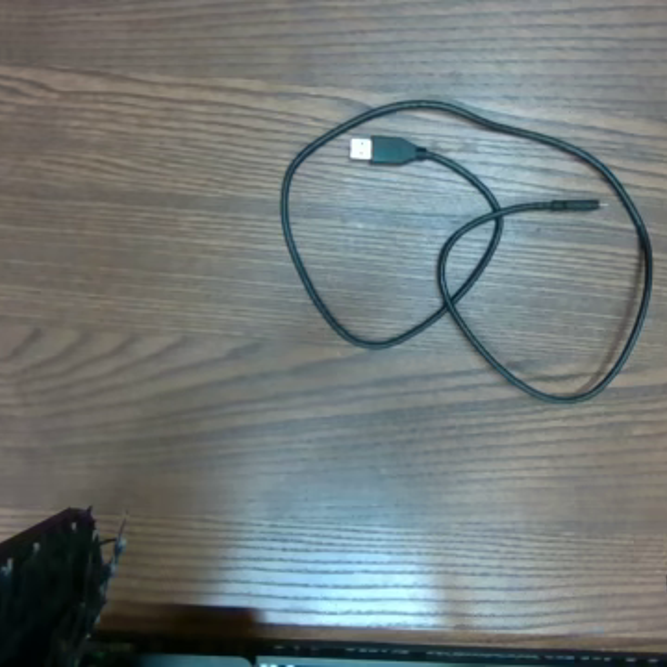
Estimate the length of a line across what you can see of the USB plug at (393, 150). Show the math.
Real size ≈ 4.8 cm
Edges: (349, 150), (425, 150)
Size in the image = 425 - 349 = 76 px
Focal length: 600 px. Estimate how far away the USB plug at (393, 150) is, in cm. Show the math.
Distance from the camera = focal length · real size / size in the image = 600 · 4.8 / 76 = 37.9 cm
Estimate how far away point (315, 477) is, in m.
0.403
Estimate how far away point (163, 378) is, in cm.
39.1
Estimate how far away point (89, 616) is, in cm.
9.4
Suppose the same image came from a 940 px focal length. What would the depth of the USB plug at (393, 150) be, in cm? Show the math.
Distance from the camera = focal length · real size / size in the image = 940 · 4.8 / 76 = 59.4 cm
